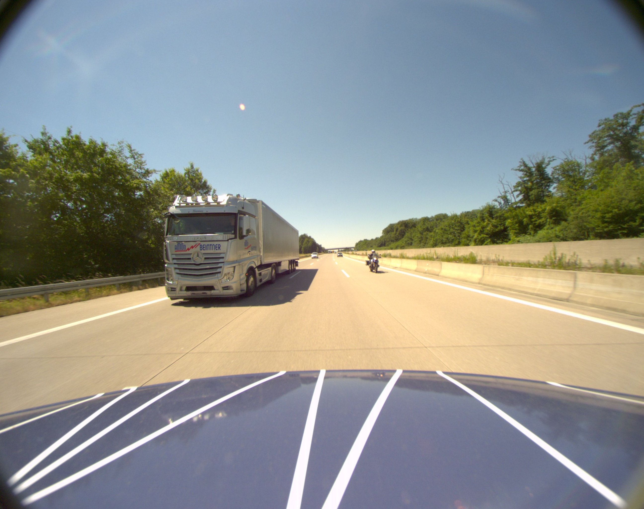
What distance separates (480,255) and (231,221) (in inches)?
532

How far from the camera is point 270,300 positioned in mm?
8313

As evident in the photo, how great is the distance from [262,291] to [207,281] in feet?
10.7

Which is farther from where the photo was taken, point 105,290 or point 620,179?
point 620,179

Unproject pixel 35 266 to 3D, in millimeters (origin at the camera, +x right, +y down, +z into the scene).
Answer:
(-13899, 440, 10940)

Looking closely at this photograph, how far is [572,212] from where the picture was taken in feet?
91.5

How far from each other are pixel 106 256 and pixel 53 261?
2474 mm

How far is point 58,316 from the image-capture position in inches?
272

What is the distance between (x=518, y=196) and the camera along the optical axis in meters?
75.6

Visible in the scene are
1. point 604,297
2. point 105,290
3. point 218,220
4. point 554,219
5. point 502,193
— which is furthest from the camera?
point 502,193

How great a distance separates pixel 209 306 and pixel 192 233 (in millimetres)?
2931

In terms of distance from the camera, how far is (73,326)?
19.0 feet

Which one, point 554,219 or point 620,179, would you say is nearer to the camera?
point 620,179

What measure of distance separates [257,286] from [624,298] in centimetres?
1033

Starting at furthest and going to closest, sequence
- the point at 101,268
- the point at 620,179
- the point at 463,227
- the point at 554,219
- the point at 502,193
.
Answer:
the point at 502,193
the point at 463,227
the point at 554,219
the point at 620,179
the point at 101,268

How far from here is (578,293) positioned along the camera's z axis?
5.98 metres

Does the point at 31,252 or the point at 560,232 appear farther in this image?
the point at 560,232

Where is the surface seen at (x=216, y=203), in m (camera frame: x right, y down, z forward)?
(-3.53, -1.78, 7.49)

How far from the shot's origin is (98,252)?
46.0 feet

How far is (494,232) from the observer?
1618 inches

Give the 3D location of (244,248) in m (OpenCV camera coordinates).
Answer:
(-2.74, -0.31, 7.87)

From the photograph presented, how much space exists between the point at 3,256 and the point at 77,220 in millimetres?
4223

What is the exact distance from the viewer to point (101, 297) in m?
9.62
